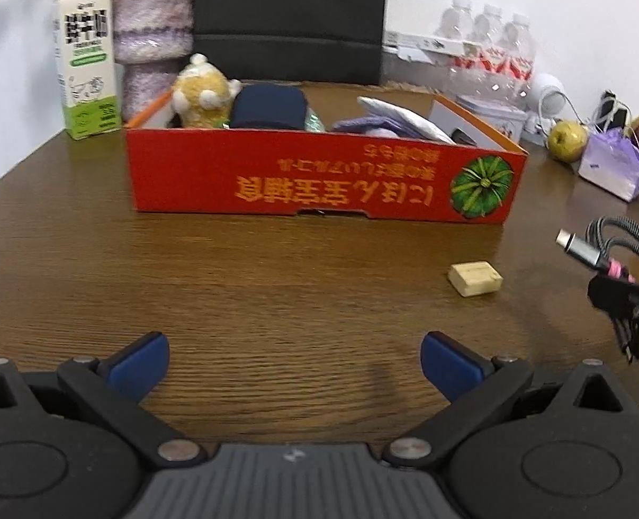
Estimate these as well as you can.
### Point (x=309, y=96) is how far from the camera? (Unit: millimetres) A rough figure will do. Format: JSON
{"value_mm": 457}

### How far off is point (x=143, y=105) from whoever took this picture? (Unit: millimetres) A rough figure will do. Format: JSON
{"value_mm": 479}

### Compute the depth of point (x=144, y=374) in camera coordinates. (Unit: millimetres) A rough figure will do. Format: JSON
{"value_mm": 114}

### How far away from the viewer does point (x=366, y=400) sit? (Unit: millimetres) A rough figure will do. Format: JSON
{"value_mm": 175}

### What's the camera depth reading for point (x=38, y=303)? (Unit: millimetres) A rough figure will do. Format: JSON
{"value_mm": 198}

